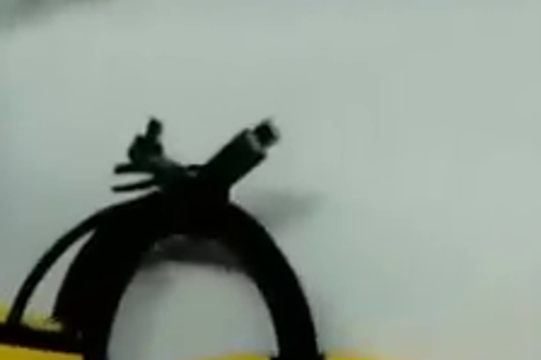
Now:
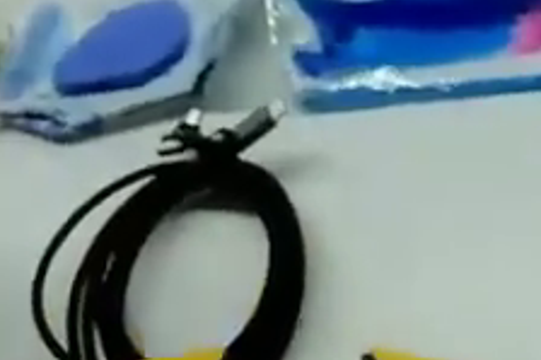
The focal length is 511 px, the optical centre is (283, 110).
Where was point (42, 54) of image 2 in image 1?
out of view
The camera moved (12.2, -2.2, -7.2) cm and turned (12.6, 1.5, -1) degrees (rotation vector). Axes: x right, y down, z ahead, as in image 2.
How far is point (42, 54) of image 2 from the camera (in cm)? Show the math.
In image 1: out of view, so can't triangulate
Estimated depth ≈ 34.4 cm
